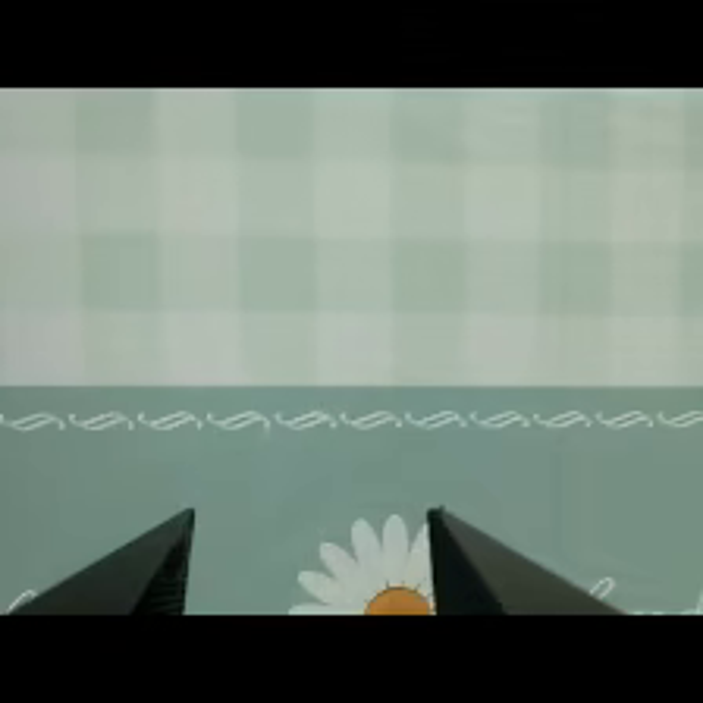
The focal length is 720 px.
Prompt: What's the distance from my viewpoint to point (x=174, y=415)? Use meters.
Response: About 0.385 m.

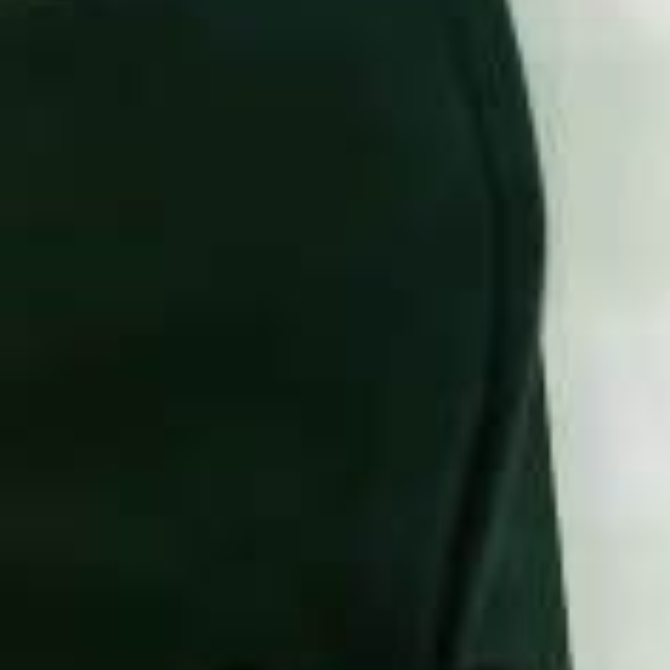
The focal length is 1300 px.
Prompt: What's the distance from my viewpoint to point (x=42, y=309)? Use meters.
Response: About 0.210 m.

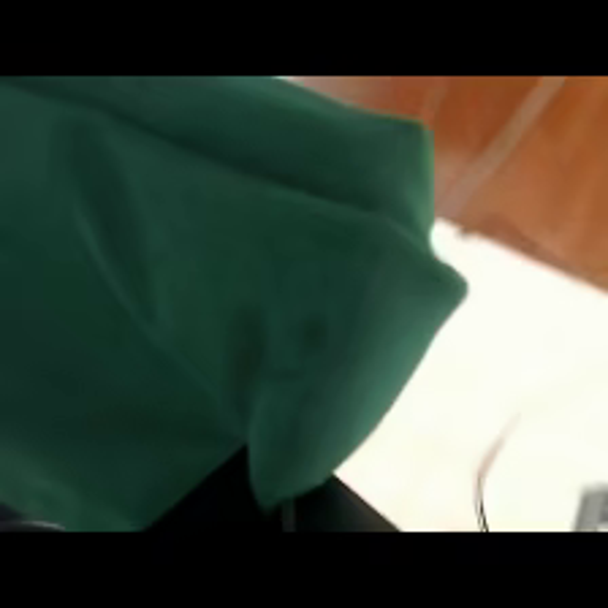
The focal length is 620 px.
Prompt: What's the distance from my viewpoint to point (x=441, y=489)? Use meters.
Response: About 0.632 m.

